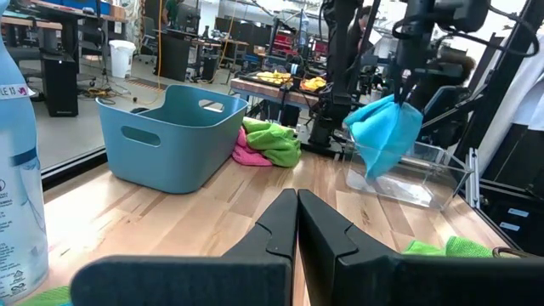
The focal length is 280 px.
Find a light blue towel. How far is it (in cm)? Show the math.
Position in the image: (387, 131)
Endpoints: (355, 148), (422, 119)
Size in pixels = sqrt((422 - 355)^2 + (148 - 119)^2) = 73 px
Physical size ≈ 13.7 cm
Distance from the camera = focal length * physical size / size in pixels = 280 * 13.7 / 73 = 52.5 cm
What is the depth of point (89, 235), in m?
0.316
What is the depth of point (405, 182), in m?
0.563
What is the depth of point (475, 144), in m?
0.682
